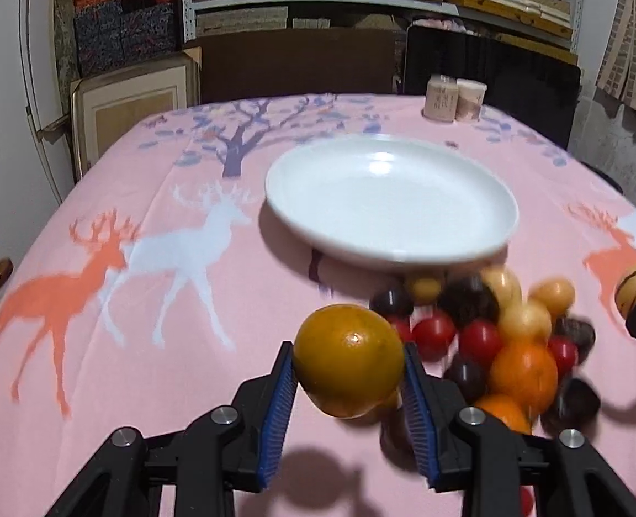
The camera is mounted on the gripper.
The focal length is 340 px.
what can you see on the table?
there's a plate, a pile of round fruits or vegetables in different colours, and two small containers at the back.

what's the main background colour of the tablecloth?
light pink

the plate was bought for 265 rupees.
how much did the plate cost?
the plate cost 265 rupees.

How far is the orange-yellow round fruit @ (349, 360) from me, looking through this camera? (Unit: inches) No need to be exact. Number only.
4

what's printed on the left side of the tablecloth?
it has an orange deer and a white deer, with a tree behind them.

